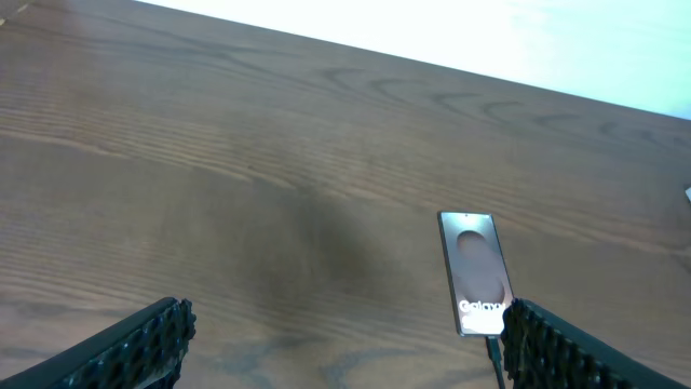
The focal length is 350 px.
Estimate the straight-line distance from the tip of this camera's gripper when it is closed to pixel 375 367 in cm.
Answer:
30.6

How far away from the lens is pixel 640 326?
438 mm

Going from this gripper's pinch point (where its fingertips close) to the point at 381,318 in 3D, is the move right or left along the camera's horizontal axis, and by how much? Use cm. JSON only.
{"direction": "right", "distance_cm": 3.8}

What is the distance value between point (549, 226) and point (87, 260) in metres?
0.585

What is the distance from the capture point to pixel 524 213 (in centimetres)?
51.0

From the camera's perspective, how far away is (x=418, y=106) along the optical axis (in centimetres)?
60.4

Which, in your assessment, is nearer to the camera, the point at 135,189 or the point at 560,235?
the point at 135,189

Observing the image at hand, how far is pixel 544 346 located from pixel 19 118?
24.70 inches

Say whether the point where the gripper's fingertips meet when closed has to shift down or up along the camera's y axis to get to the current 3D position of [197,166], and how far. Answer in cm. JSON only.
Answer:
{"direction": "up", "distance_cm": 7.1}

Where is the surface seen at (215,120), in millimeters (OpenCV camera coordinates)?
(-195, -109, 514)

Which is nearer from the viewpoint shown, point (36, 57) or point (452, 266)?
point (452, 266)

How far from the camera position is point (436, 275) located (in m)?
0.432

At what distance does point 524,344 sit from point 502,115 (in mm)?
611

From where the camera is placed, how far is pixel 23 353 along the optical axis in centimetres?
32.0

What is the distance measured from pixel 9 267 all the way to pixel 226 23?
1.660 ft

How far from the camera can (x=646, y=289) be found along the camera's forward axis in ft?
1.543

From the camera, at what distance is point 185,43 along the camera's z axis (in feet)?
1.969

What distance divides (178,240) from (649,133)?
2.764 ft

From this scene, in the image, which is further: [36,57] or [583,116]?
[583,116]

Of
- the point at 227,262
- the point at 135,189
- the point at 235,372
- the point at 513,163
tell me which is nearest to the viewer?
the point at 235,372

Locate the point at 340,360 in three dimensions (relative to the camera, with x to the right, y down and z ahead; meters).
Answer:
(-0.008, 0.171, 0.361)

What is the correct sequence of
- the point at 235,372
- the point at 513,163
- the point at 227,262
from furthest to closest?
the point at 513,163 > the point at 227,262 > the point at 235,372

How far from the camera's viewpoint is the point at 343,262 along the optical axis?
1.384ft

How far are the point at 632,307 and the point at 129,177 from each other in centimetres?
66.7

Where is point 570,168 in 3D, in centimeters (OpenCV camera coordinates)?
(37.1, -4.5, 58.1)

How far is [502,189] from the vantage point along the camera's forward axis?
1.736 ft

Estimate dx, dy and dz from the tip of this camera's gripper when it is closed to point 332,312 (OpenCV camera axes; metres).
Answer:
(-0.017, 0.096, 0.290)
